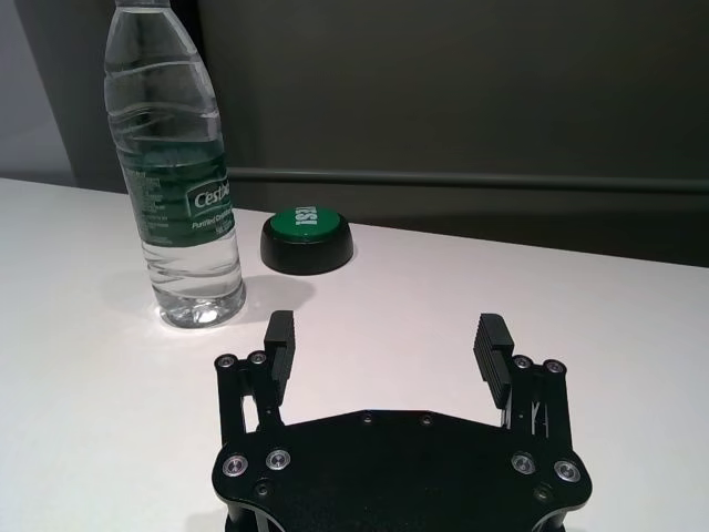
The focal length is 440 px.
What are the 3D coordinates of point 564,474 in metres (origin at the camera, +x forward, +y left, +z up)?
(0.098, -0.047, -0.046)

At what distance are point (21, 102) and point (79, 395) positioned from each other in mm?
463

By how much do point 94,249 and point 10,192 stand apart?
0.236 meters

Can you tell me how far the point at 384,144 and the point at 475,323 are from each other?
1.975ft

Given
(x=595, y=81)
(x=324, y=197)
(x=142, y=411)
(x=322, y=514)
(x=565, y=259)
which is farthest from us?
(x=324, y=197)

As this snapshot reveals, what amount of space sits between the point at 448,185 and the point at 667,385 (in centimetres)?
48.8

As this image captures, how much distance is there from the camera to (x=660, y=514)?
0.630ft

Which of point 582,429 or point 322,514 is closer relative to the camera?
point 322,514

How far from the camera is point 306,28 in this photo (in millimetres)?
757

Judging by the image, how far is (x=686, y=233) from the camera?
2.726 feet

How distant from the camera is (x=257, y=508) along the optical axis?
9.2 centimetres

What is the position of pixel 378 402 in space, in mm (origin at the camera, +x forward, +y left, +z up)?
(249, -12, -75)

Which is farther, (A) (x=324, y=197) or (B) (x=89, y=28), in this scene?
(A) (x=324, y=197)

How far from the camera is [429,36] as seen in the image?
73.4 centimetres

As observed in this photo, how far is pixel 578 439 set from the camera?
0.742 feet

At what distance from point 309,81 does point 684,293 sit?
683mm

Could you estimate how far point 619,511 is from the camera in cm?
19.3

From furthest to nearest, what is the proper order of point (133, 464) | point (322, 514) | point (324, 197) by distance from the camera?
1. point (324, 197)
2. point (133, 464)
3. point (322, 514)

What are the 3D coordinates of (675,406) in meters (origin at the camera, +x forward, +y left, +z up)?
(0.246, -0.181, -0.077)

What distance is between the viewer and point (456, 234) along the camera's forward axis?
917mm

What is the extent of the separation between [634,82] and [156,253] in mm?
797

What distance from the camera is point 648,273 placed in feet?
1.223
